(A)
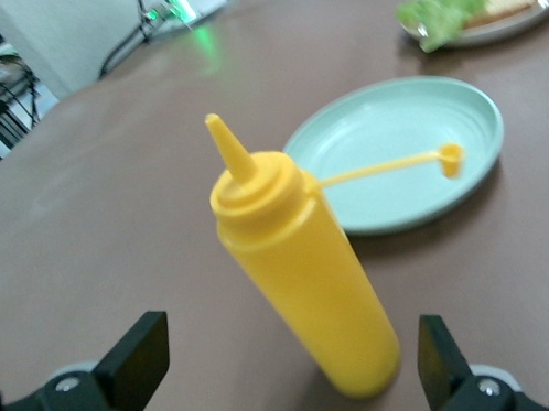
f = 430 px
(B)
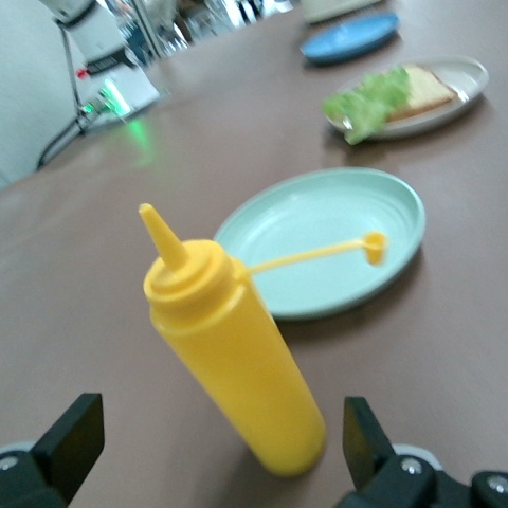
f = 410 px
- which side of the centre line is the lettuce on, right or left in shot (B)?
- right
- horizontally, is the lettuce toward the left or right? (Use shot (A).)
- right
